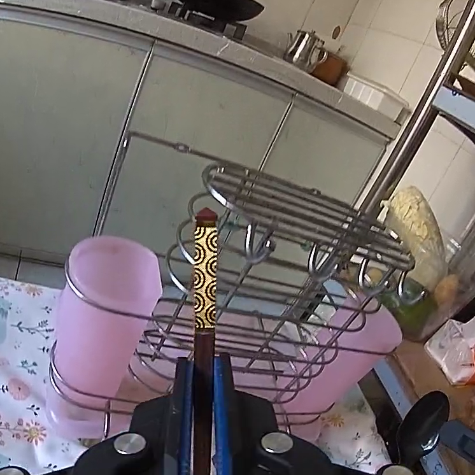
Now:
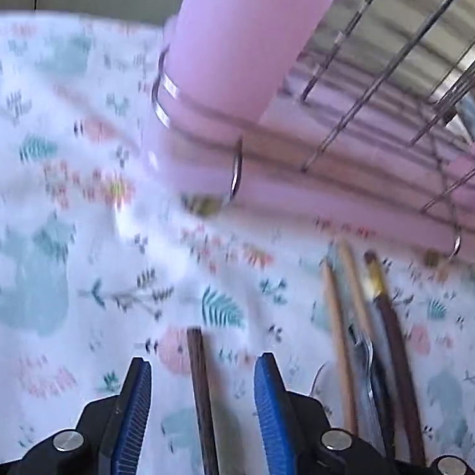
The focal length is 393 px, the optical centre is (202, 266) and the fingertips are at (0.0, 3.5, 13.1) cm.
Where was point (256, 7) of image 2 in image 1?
[96, 346]
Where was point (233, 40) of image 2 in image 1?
[87, 360]
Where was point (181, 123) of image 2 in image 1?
[69, 396]
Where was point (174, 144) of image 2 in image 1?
[66, 406]
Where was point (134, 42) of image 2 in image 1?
[39, 305]
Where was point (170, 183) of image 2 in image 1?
[66, 432]
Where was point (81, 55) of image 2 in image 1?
[1, 320]
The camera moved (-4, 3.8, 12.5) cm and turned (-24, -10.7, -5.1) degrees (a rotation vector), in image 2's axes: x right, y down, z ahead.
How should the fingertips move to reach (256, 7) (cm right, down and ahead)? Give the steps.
In image 1: (96, 346)
Lens distortion: too large to triangulate
Depth by eye ≈ 12.2 cm
Right of the camera ≈ 2.0 cm
Down from the camera ≈ -9.6 cm
Offset = (right, down, depth) - fingertips = (2.0, -9.6, 12.2) - (0.0, 3.5, 13.1) = (2.0, -13.1, -0.9) cm
Between the fingers? no
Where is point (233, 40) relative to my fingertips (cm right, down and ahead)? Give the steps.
In image 1: (87, 360)
Lens distortion: too large to triangulate
Depth by eye ≈ 13.9 cm
Right of the camera ≈ 1.2 cm
Down from the camera ≈ -9.1 cm
Offset = (right, down, depth) - fingertips = (1.2, -9.1, 13.9) - (0.0, 3.5, 13.1) = (1.2, -12.6, 0.8) cm
Between the fingers? no
